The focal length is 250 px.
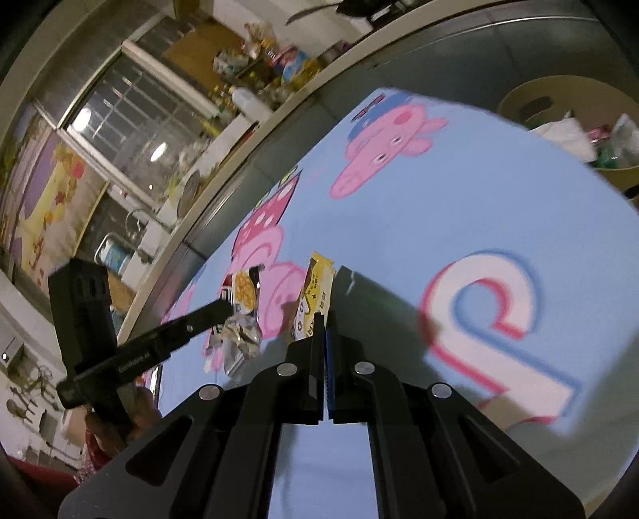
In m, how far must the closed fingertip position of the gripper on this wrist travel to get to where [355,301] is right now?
0.050

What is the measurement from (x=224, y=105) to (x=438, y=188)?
4.821 ft

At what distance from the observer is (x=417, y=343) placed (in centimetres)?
12.2

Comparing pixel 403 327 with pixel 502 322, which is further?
pixel 403 327

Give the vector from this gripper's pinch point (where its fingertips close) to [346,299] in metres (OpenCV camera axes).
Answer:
(0.018, -0.008, 0.050)

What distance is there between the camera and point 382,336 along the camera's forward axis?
14.0cm

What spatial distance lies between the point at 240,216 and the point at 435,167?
31.10 inches

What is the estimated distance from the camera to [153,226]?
3.775ft

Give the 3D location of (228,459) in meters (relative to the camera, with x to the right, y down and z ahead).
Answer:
(-0.022, 0.047, 0.041)

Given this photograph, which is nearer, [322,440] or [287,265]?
[322,440]

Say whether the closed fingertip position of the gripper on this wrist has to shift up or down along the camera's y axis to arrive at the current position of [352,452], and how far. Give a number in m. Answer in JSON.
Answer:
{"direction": "down", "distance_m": 0.073}

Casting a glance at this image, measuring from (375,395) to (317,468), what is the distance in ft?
0.342

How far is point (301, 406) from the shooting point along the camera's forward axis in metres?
0.068

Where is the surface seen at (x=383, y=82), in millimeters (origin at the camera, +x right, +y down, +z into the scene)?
(176, -500, 537)

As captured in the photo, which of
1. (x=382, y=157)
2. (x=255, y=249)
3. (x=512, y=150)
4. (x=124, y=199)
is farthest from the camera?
(x=124, y=199)

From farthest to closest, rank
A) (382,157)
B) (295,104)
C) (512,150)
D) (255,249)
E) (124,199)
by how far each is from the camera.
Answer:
(124,199) → (295,104) → (255,249) → (382,157) → (512,150)

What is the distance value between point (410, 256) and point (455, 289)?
0.139 ft

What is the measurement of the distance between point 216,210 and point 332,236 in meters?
0.719

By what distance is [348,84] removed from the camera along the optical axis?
63.7 cm

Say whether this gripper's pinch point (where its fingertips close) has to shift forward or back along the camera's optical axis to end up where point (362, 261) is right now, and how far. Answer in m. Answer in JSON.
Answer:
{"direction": "forward", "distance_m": 0.059}

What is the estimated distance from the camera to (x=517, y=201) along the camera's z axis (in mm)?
110

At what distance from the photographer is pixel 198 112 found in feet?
3.872

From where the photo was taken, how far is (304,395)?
7.1 centimetres

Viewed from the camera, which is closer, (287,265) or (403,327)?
(403,327)

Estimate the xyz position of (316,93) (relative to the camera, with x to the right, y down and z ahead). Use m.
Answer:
(-0.016, -0.653, 0.797)

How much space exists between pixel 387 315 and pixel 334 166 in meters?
0.249

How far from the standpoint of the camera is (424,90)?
0.462 meters
